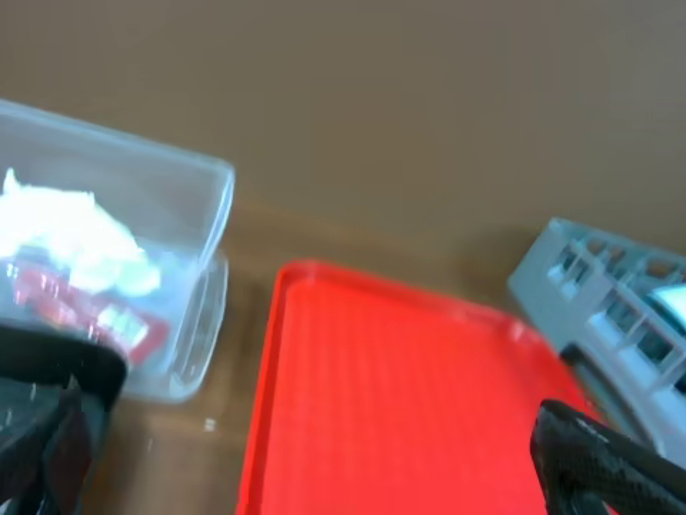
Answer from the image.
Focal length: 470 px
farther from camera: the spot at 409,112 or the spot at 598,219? spot at 598,219
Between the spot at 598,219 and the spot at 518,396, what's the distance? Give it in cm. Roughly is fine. 37
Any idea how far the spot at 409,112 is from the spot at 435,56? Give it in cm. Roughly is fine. 7
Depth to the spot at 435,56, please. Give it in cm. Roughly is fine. 55
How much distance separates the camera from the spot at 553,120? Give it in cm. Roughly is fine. 60
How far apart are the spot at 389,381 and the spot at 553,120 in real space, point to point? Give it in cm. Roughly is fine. 41
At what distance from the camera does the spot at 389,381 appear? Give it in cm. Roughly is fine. 39
